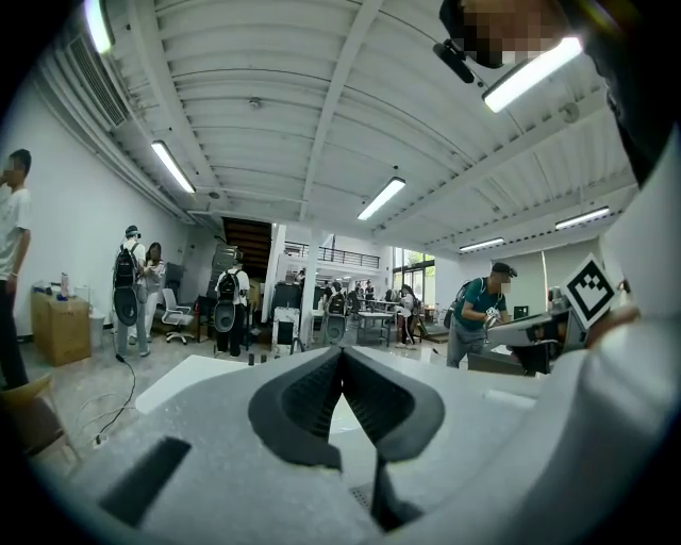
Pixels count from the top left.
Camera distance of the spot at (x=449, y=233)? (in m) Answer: roughly 3.969 metres
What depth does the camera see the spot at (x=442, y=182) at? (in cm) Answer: roughly 221.5 centimetres
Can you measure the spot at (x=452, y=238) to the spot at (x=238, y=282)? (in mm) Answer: roughly 5205 millimetres
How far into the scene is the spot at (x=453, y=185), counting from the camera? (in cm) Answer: roughly 207.7 centimetres
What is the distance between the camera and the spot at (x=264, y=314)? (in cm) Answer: roughly 334.9 centimetres
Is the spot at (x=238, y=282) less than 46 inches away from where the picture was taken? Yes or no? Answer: no
